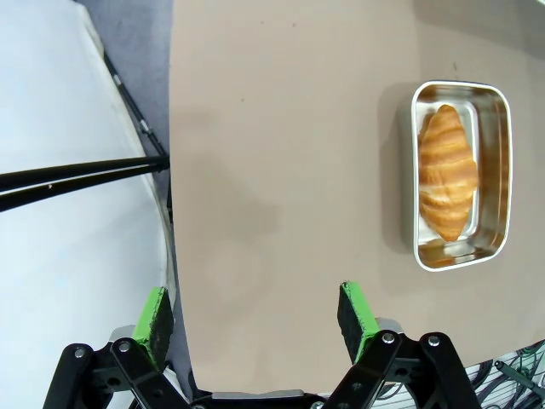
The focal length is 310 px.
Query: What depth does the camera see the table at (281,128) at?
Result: 30.3 cm
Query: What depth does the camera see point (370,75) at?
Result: 29.0 cm
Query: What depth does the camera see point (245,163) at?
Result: 31.0 cm
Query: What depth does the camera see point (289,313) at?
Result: 34.2 cm
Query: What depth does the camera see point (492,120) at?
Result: 26.7 cm
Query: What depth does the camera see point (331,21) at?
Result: 27.9 cm
